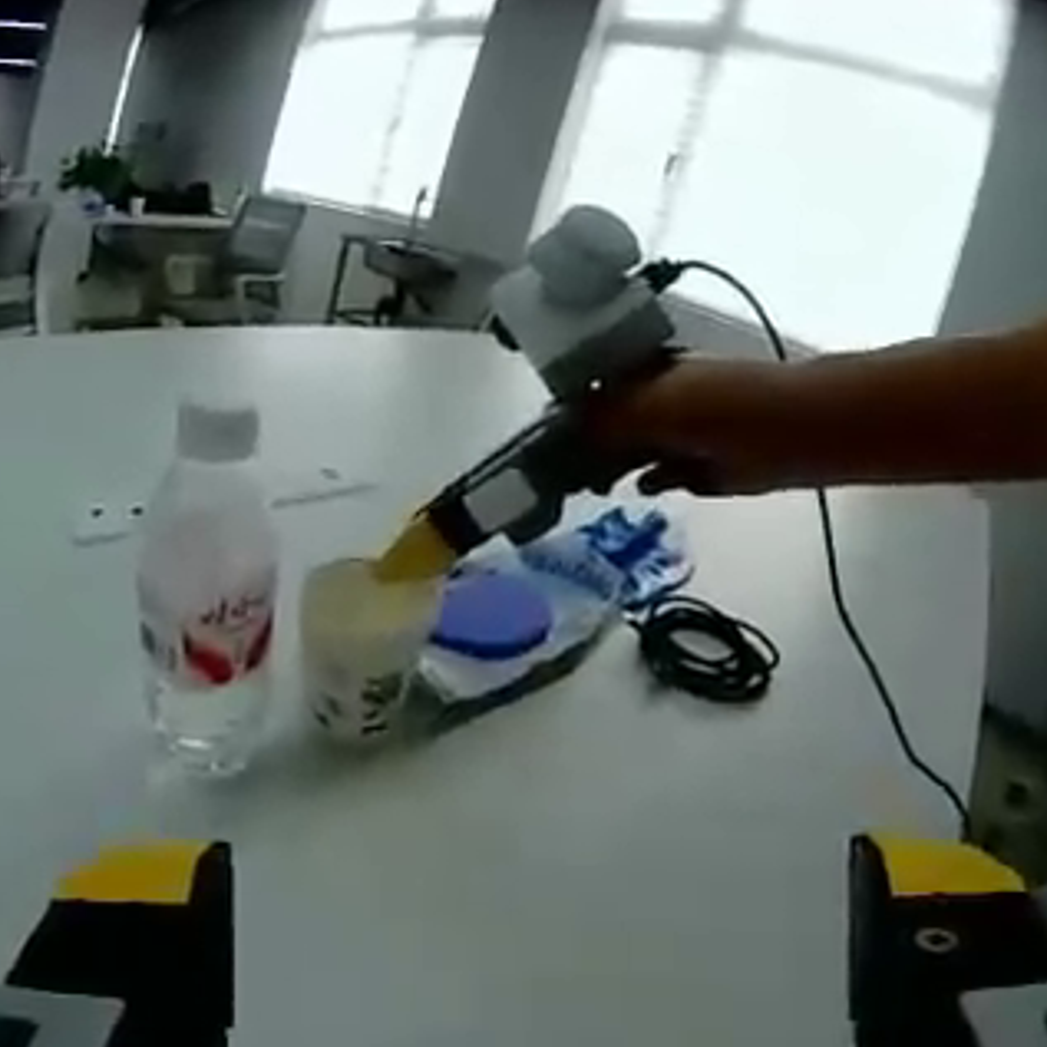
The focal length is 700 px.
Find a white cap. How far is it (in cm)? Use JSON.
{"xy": [216, 434], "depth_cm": 22.8}
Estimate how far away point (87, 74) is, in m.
3.723
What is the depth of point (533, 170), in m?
2.807
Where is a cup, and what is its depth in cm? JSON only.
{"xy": [364, 629], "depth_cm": 30.5}
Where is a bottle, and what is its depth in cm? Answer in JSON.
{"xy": [209, 549], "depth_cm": 24.0}
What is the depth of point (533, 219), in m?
2.864
